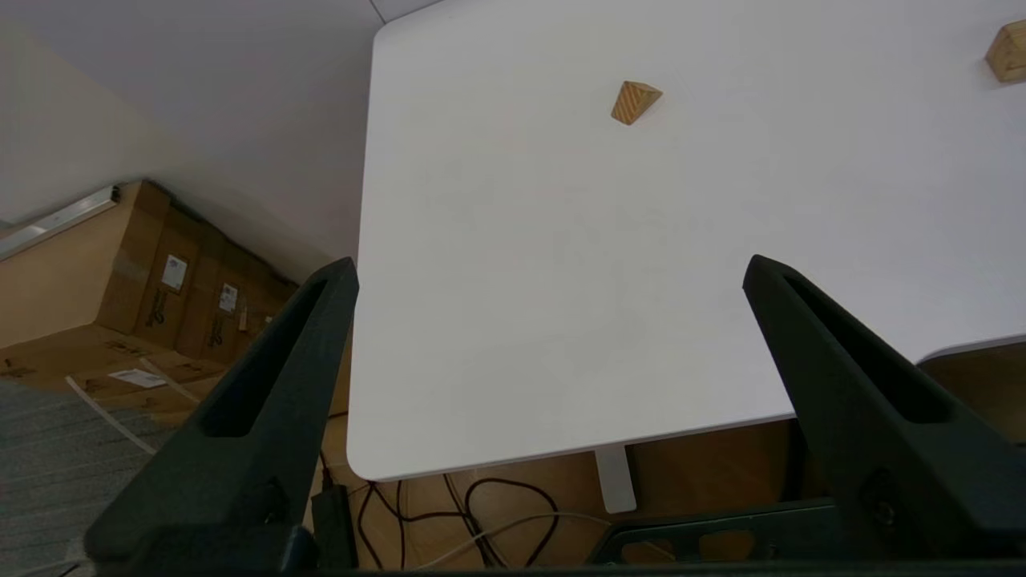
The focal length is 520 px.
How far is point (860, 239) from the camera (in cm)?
37.5
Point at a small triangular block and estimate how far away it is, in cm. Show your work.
Position in the image: (639, 94)
Endpoints: (624, 123), (644, 84)
Apparent size = √((644 - 624)² + (123 - 84)²) = 44 px
Actual size ≈ 3.8 cm
Depth = focal length × actual size / apparent size = 520 × 3.8 / 44 = 44.9 cm
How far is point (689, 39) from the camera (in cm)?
50.9
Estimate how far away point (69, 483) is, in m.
1.539
